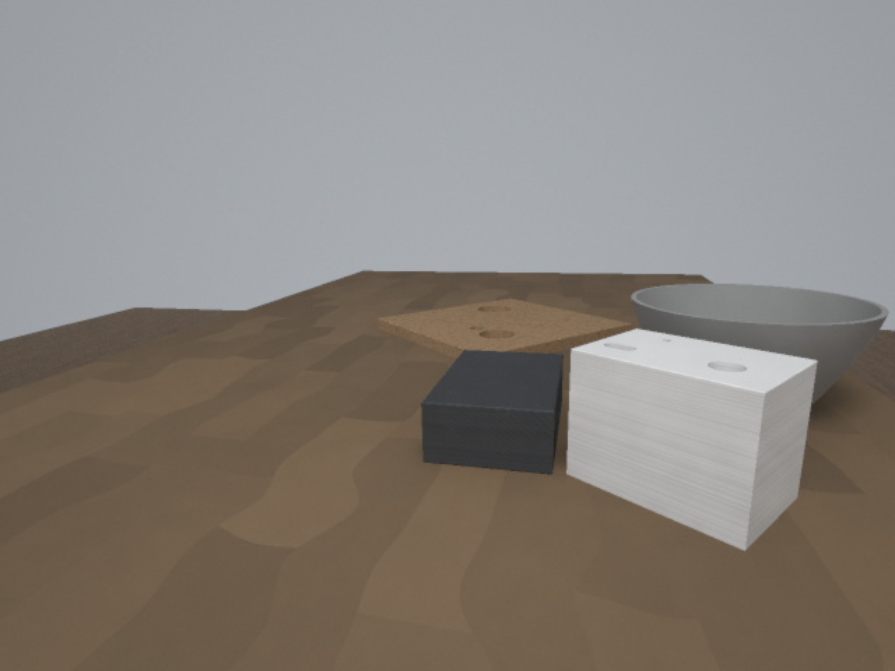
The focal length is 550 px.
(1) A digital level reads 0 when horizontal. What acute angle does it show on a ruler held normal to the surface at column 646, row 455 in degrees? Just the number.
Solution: 0
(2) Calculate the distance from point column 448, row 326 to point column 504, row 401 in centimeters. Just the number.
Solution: 29.3
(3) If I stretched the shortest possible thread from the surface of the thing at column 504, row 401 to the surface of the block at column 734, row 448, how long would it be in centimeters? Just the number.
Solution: 0.7
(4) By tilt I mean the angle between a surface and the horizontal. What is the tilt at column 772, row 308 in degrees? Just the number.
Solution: 68
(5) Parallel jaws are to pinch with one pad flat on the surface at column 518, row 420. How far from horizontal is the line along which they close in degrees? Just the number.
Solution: 0
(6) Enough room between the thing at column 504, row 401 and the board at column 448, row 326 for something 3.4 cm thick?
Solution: yes
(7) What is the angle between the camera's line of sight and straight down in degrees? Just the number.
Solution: 76
